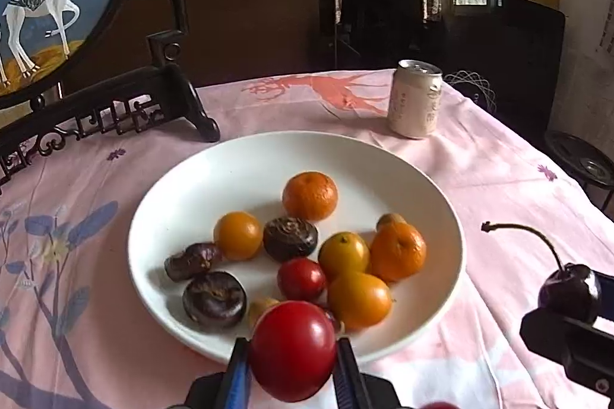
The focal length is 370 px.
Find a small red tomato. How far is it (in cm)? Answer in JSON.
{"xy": [291, 355], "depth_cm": 10.5}
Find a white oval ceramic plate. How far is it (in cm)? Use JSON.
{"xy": [242, 173], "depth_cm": 34.3}
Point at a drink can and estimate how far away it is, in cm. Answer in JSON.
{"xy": [414, 98], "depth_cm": 38.5}
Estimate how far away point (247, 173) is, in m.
0.344
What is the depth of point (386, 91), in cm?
53.0
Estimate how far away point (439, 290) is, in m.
0.232
